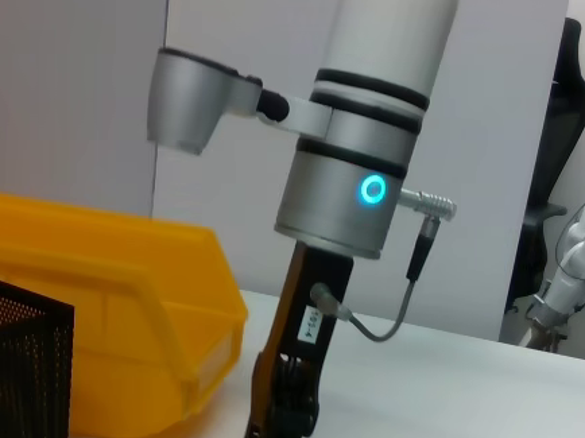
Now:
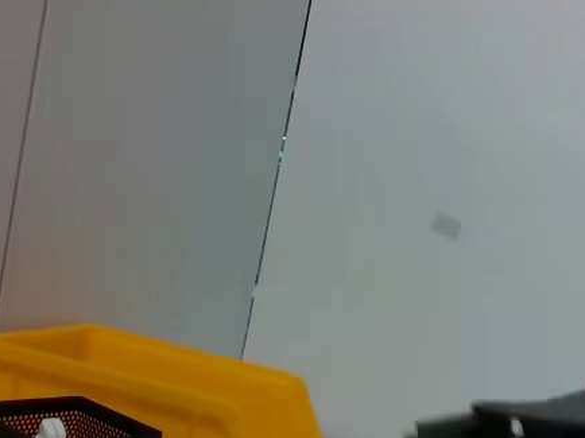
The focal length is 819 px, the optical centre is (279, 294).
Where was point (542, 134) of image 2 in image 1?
out of view
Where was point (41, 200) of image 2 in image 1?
out of view
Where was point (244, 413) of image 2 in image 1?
[158, 270]
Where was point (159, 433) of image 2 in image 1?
[71, 307]
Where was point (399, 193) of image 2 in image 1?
[297, 23]
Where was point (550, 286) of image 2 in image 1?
[453, 111]
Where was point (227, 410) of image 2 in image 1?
[138, 275]
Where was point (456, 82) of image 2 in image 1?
out of view
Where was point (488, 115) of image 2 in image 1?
out of view
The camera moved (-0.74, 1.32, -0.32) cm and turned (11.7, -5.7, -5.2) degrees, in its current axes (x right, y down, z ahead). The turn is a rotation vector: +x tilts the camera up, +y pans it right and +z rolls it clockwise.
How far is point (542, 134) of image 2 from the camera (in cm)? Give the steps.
Same point in image 1: out of view, so can't triangulate
Depth ≈ 82.6 cm
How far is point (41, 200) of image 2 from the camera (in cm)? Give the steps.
Same point in image 1: out of view, so can't triangulate
Depth ≈ 58.5 cm
